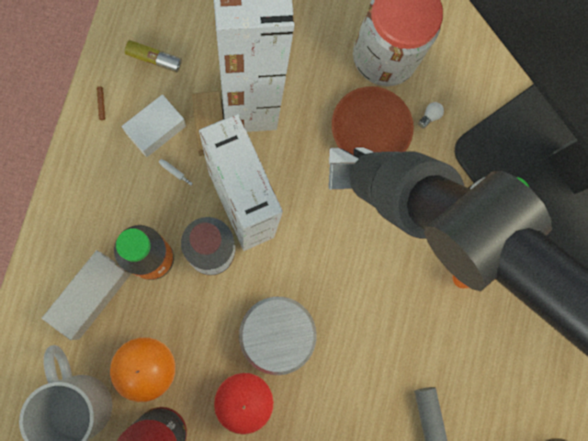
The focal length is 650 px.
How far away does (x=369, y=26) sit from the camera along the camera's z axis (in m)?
0.702

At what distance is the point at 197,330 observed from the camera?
0.738m

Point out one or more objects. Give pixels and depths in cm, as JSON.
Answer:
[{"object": "plug", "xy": [174, 171], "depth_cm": 75.6}, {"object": "box", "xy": [85, 296], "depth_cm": 69.5}, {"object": "mug", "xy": [65, 404], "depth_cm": 71.1}]

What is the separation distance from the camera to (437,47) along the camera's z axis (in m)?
0.814

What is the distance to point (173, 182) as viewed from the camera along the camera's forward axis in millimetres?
762

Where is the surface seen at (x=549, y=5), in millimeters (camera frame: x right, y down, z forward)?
(240, -201, 611)

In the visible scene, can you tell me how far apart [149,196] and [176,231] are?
0.053m

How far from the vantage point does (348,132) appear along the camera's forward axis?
2.569ft

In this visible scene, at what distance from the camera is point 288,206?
768mm

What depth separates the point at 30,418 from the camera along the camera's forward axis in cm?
64.6

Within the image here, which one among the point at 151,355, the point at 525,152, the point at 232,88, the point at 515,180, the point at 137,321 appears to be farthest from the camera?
the point at 525,152

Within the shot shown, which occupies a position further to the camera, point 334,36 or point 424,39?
point 334,36

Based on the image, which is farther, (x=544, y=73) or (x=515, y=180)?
(x=544, y=73)

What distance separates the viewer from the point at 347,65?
2.628ft

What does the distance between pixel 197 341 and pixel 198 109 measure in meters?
0.264

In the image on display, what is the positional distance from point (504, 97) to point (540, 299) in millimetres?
497

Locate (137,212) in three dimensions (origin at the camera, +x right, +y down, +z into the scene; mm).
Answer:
(-181, -9, 753)

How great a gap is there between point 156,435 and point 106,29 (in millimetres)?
477
